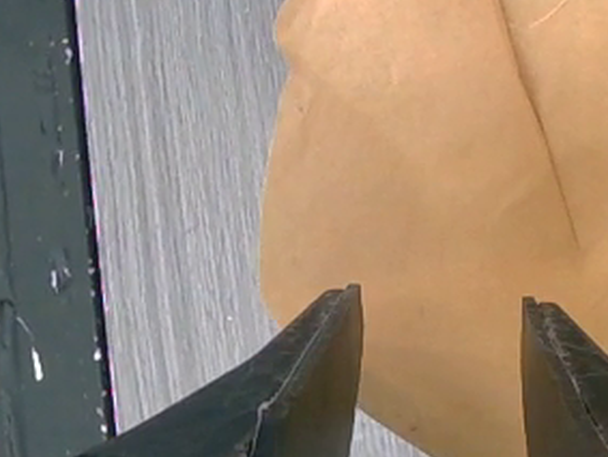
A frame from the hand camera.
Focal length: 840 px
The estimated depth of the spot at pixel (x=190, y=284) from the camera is 36.9 cm.
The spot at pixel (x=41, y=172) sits 40.2 cm from the camera.
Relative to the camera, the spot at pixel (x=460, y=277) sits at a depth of 14.8 cm.
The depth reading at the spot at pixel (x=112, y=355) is 37.9 cm.
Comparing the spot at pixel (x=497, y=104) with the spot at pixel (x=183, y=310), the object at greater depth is the spot at pixel (x=183, y=310).
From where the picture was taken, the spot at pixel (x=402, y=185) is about 14.9 cm away.
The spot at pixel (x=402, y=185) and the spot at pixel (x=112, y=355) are 25.7 cm apart.
